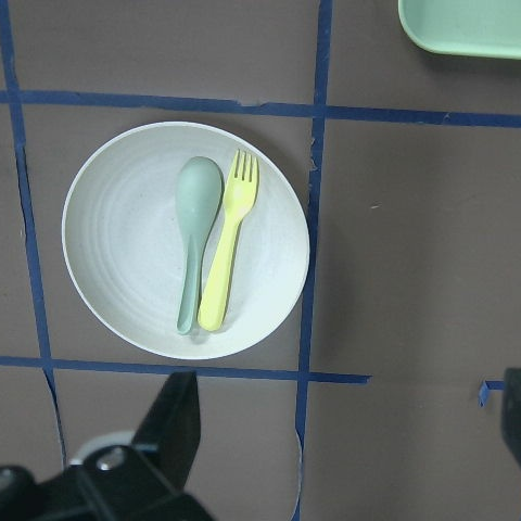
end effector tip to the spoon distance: 0.276 meters
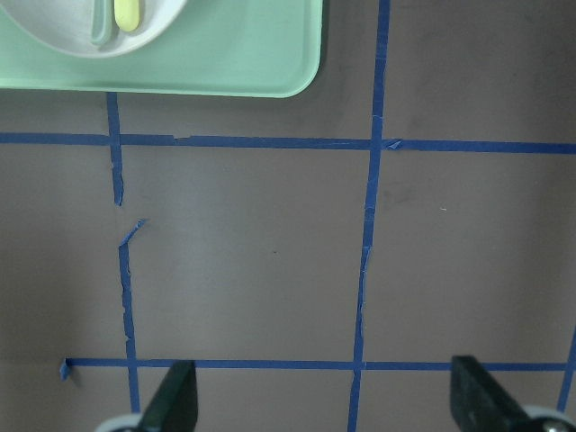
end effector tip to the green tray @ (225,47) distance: 0.302 meters
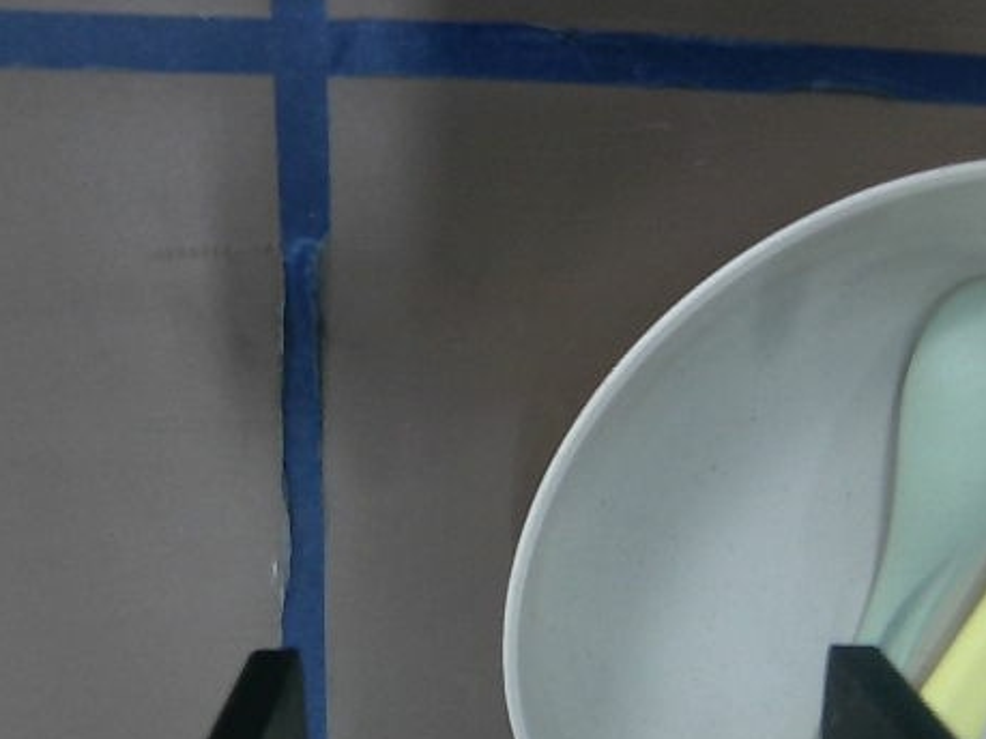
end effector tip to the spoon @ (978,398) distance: 0.118 meters
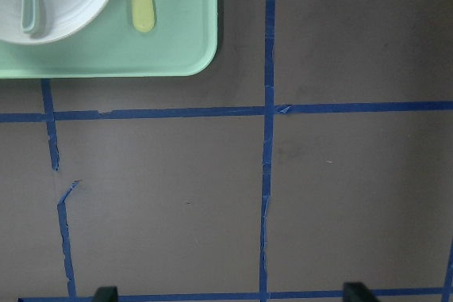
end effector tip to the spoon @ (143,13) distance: 0.309 meters
